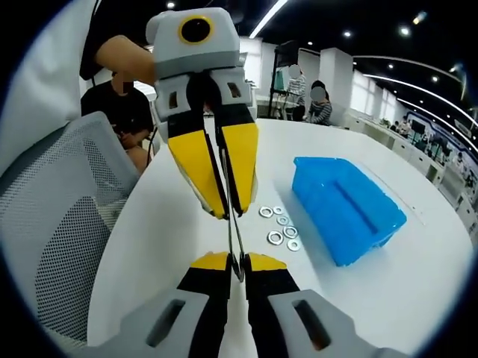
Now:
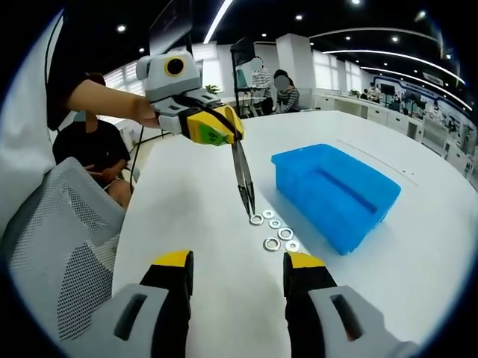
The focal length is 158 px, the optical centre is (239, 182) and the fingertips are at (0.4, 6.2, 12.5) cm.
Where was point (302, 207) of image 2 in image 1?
[311, 212]
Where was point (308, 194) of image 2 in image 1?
[320, 201]
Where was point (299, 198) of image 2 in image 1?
[310, 203]
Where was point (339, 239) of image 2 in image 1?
[339, 250]
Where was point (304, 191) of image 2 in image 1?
[317, 197]
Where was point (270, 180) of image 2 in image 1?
[287, 180]
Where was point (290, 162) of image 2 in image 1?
[310, 167]
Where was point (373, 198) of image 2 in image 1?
[378, 221]
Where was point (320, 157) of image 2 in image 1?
[339, 171]
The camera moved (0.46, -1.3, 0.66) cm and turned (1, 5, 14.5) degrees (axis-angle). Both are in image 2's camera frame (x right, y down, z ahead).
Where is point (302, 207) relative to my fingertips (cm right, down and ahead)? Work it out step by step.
In image 1: (311, 212)
Lens distortion: too large to triangulate
Depth by eye ≈ 19.0 cm
Right of the camera ≈ 8.0 cm
Down from the camera ≈ 3.3 cm
From the fingertips = (right, down, depth) - fingertips = (8.0, 3.3, 19.0) - (0.4, 6.2, 12.5) = (7.6, -2.9, 6.5) cm
Would closing now pinch that exact spot? no
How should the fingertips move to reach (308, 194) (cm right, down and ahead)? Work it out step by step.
In image 1: (320, 201)
Lens distortion: small
With the camera's turn undone = (320, 201) rotated by (-1, -5, -14.5) degrees = (306, 185)
Disparity in y = 185 - 194 = -9 px, too small to triangulate
Depth by eye ≈ 16.7 cm
Right of the camera ≈ 7.8 cm
Down from the camera ≈ 1.4 cm
From the fingertips = (right, down, depth) - fingertips = (7.8, 1.4, 16.7) - (0.4, 6.2, 12.5) = (7.4, -4.8, 4.2) cm
Would closing now pinch that exact spot? no
